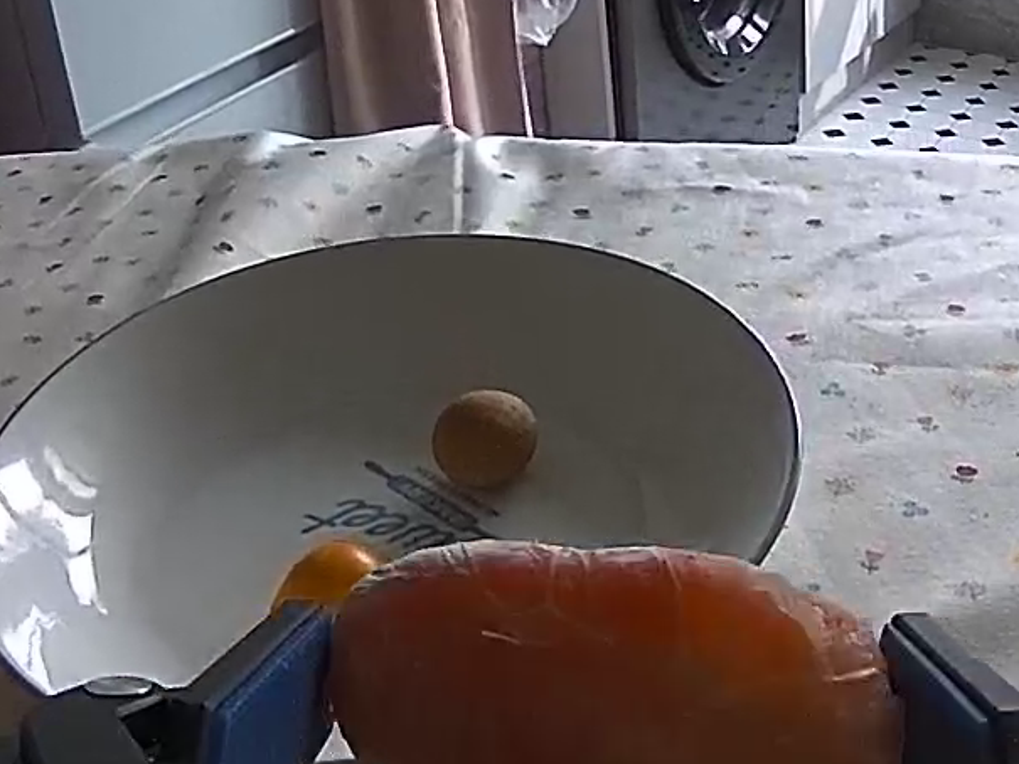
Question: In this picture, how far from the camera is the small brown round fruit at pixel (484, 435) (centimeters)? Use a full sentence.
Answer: The small brown round fruit at pixel (484, 435) is at a depth of 31.8 centimeters.

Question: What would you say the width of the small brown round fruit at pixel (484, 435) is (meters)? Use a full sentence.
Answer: The width of the small brown round fruit at pixel (484, 435) is 0.027 meters.

